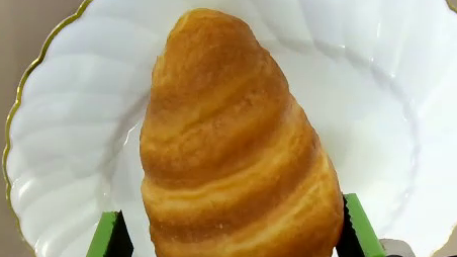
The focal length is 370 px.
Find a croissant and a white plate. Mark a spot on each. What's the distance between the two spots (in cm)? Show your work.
Croissant: at (243, 199), depth ≈ 10.5 cm
White plate: at (375, 53), depth ≈ 12.2 cm
Difference across the image ≈ 6.9 cm
Depth difference = 12.2 − 10.5 = 1.7 cm
Total distance = √(difference across the image² + depth difference²) = √(6.9² + 1.7²) = 7.1 cm
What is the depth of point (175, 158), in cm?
10.5
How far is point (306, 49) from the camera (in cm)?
12.2
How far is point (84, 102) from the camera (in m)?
0.125
